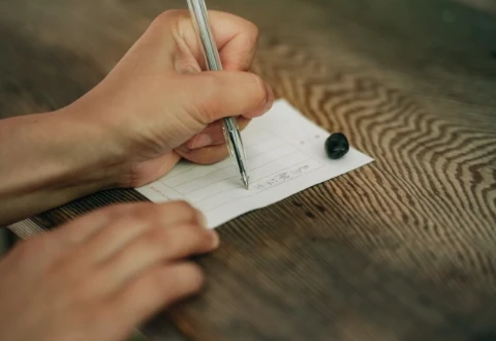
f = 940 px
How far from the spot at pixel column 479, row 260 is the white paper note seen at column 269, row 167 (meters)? 0.141 meters
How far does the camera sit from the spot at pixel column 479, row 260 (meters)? 0.500 meters
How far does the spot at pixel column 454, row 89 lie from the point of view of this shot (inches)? 26.3 inches
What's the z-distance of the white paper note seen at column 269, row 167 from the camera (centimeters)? 57.2 centimeters
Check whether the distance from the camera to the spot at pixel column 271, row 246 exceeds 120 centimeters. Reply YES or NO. NO
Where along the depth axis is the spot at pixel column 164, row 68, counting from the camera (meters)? 0.555 meters
